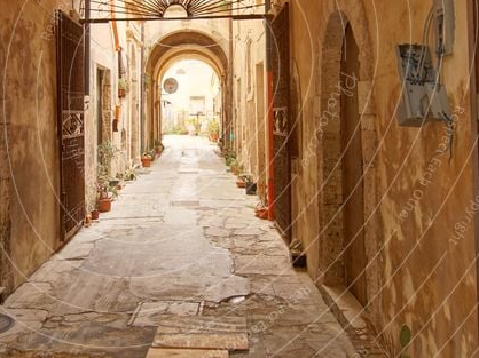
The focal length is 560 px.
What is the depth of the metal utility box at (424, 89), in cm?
249.2
